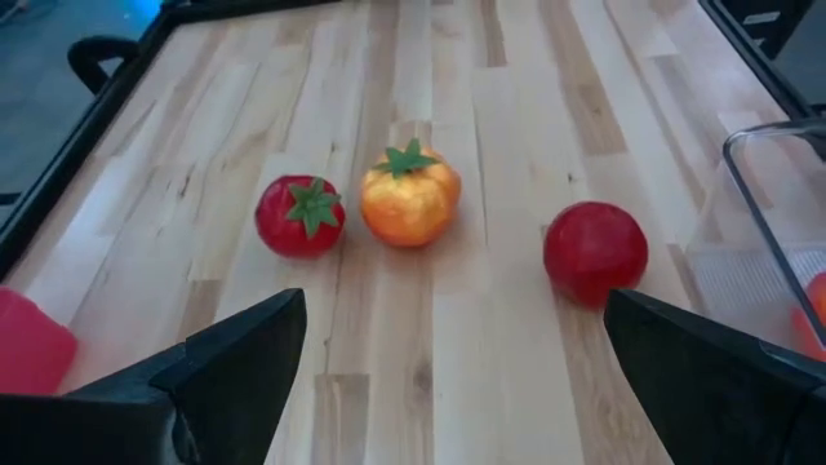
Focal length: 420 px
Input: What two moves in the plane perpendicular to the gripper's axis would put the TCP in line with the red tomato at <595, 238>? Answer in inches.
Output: right by 3.9 inches, then down by 1.3 inches
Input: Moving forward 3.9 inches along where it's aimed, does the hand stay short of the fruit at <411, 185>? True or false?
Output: true
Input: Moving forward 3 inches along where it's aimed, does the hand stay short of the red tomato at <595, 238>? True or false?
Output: true
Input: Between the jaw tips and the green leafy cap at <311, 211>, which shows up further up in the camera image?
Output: the green leafy cap at <311, 211>
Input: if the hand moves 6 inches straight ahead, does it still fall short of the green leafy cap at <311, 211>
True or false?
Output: true
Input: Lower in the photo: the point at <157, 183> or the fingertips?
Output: the fingertips
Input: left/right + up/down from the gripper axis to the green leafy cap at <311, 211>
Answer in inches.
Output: left by 3.5 inches, then down by 1.3 inches
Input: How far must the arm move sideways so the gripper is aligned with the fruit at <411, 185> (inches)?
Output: left by 0.6 inches
